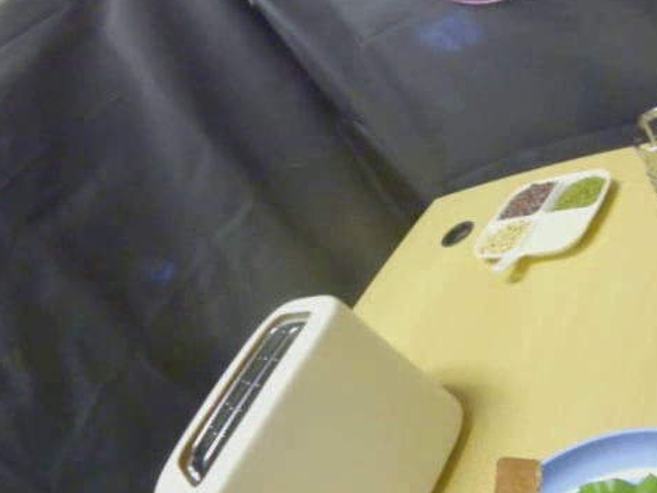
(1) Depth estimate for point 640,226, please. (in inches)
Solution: 14.5 inches
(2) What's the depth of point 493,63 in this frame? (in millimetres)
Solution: 695 millimetres
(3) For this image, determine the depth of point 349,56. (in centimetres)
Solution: 85.8 centimetres
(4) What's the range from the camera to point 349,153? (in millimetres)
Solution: 930 millimetres
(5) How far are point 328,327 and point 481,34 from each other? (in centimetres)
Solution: 64.5 centimetres
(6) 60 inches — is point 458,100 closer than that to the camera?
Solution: yes
